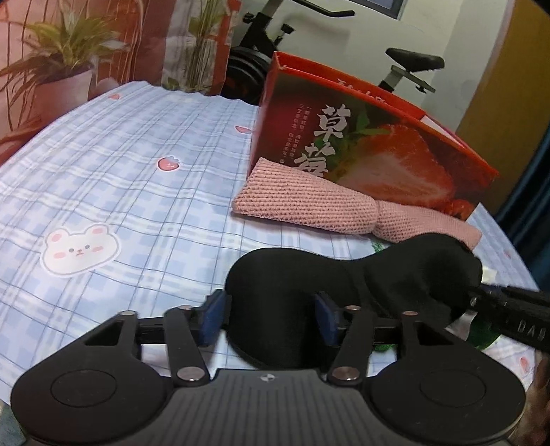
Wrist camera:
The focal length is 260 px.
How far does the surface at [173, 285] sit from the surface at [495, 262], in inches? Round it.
A straight line from the surface at [495, 262] to the surface at [173, 285] would be 18 inches long.
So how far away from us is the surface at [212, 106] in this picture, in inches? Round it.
In this image, the depth of the surface at [212, 106] is roughly 16 inches.
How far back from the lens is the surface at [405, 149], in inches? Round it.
Along the camera's viewing axis, the surface at [405, 149] is 9 inches out.
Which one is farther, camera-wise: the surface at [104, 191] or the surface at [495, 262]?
As for the surface at [104, 191] and the surface at [495, 262], the farther away is the surface at [495, 262].
